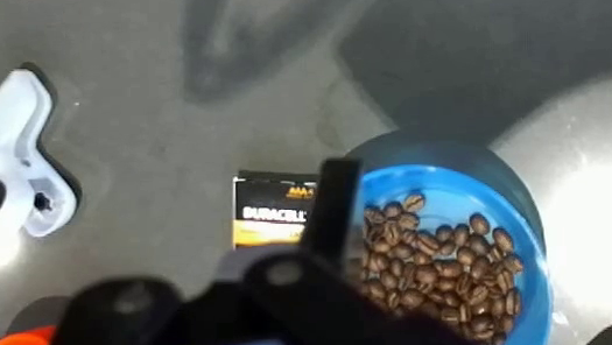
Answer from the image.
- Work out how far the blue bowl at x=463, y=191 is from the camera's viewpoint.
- The camera is 15.2 inches from the blue bowl at x=463, y=191.
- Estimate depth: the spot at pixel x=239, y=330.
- About 4.6 inches from the camera.
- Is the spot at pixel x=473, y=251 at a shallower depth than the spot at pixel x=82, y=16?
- Yes.
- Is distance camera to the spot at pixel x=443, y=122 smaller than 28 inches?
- Yes.
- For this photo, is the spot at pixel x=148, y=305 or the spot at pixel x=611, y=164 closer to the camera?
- The nearer one is the spot at pixel x=148, y=305.
